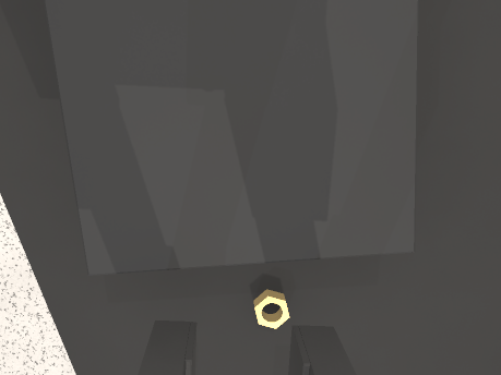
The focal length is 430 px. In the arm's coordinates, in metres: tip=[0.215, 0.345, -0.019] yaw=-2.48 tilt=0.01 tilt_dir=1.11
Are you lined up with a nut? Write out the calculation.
Nut: pixel (274, 317)
Spot straight below the gripper: (240, 307)
Gap right in the image ≈ 0.014 m
Gap up in the image ≈ -0.002 m
Image right, in the arm's axes = (cos(yaw), sin(yaw)) = (cos(-2.48), sin(-2.48)) = (-0.789, -0.614)
Image up, in the arm's axes = (-sin(yaw), cos(yaw)) = (0.614, -0.789)
Move = gap right × image right + gap up × image up = 0.014 × (-0.789, -0.614) + (-0.002) × (0.614, -0.789) = (-0.012, -0.007) m
New position = tip + move = (0.215, 0.345) + (-0.012, -0.007) = (0.203, 0.338) m
Distance to move = √((-0.012)² + (-0.007)²) = 0.014 m
Lined up (within 0.02 m)? 0.014 < 0.02, so yes
